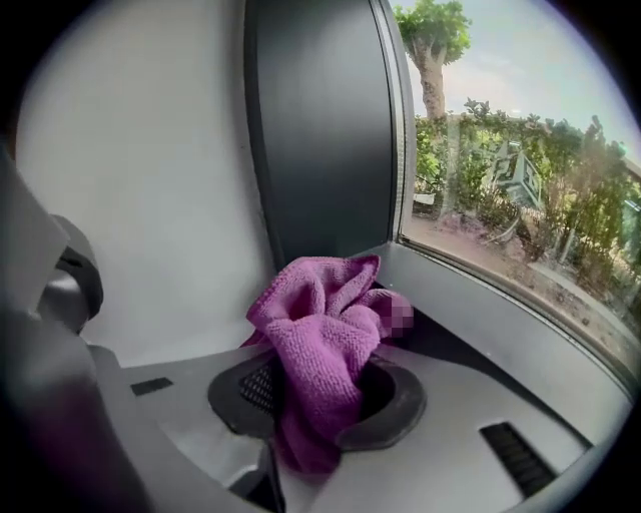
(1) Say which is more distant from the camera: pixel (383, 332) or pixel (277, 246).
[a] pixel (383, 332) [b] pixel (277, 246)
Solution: b
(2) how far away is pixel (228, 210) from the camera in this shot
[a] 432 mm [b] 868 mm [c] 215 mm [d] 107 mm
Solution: d
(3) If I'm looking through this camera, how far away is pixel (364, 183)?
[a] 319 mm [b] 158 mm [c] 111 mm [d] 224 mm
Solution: c
